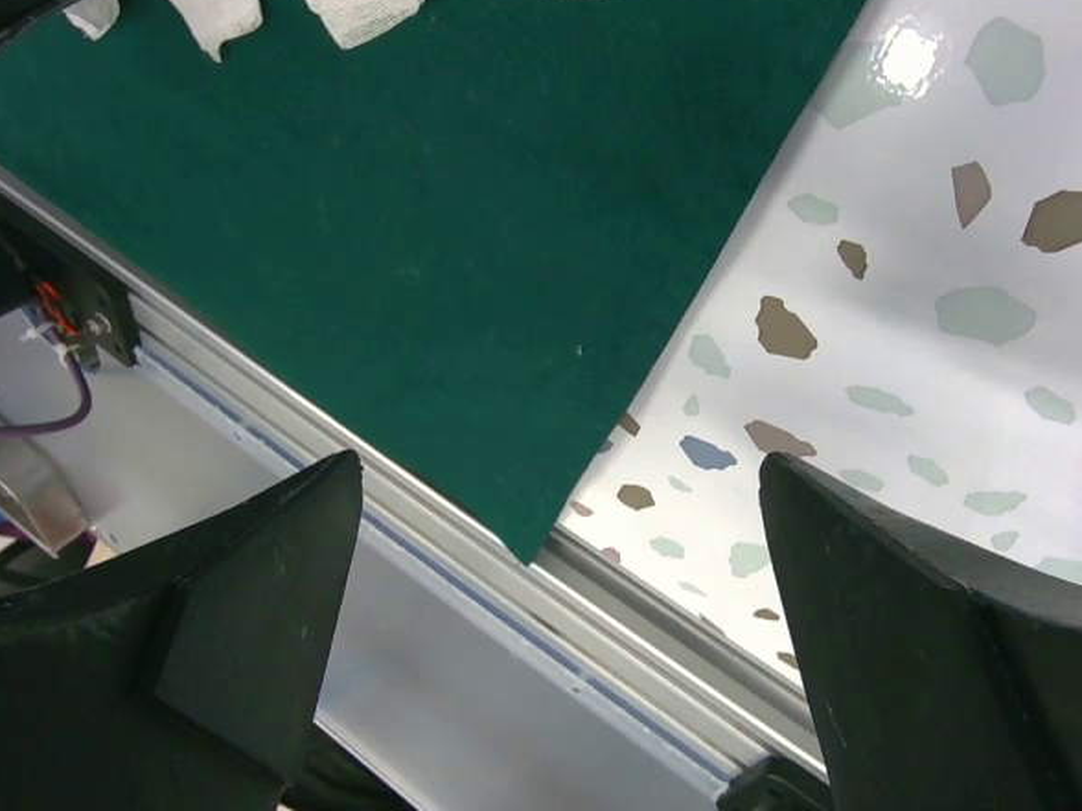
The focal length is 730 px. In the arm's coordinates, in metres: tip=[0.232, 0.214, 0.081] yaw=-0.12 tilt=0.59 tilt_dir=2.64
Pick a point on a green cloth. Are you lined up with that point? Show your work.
Green cloth: at (460, 221)
Going straight down, the gripper lands at: (704, 305)
Error right in the image ≈ -0.080 m
Error up in the image ≈ 0.006 m
Image right, in the arm's axes = (cos(yaw), sin(yaw)) = (cos(-0.12), sin(-0.12)) = (0.993, -0.120)
Image up, in the arm's axes = (-sin(yaw), cos(yaw)) = (0.120, 0.993)
Move = error right * image right + error up * image up = -0.080 * (0.993, -0.120) + 0.006 * (0.120, 0.993) = (-0.079, 0.016) m
New position = tip + move = (0.232, 0.214) + (-0.079, 0.016) = (0.153, 0.230) m
Length of the move = sqrt((-0.079)^2 + 0.016^2) = 0.081 m
Lined up (within 0.02 m)? 0.081 >= 0.02, so no
